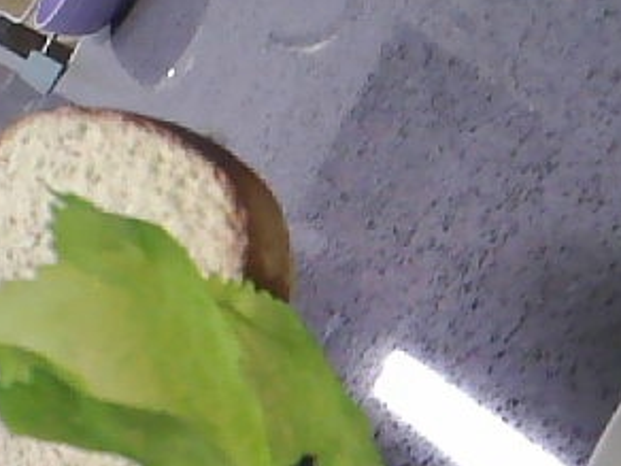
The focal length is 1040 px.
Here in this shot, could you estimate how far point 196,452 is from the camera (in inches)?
3.93

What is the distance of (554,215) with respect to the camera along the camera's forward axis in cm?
36.1

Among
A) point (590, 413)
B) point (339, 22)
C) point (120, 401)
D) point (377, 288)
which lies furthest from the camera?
point (339, 22)

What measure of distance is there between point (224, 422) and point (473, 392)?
25.5 cm

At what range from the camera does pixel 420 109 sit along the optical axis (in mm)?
463

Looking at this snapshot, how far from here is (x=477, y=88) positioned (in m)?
0.43

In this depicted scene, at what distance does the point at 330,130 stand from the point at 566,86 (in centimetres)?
15.7

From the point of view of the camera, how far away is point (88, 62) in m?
0.98

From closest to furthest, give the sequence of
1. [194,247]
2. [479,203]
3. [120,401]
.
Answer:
[120,401] → [194,247] → [479,203]

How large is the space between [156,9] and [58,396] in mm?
806

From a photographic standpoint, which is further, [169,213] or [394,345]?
[394,345]

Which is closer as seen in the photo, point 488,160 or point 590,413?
point 590,413

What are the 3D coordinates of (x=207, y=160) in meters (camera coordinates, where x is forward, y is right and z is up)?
(0.204, -0.020, 0.014)

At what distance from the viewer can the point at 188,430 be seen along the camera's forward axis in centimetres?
10.2

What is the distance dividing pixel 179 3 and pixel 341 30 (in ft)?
0.99

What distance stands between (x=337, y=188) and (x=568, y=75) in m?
0.13

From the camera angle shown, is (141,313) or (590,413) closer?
(141,313)

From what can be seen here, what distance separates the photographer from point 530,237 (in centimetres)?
36.5

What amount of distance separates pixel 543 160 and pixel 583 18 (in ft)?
0.20

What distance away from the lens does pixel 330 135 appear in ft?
1.71

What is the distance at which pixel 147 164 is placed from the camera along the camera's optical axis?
215 mm

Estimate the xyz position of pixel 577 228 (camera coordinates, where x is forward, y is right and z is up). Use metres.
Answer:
(0.348, 0.087, 0.001)

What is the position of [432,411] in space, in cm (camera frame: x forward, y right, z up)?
(36.3, 4.2, -6.2)
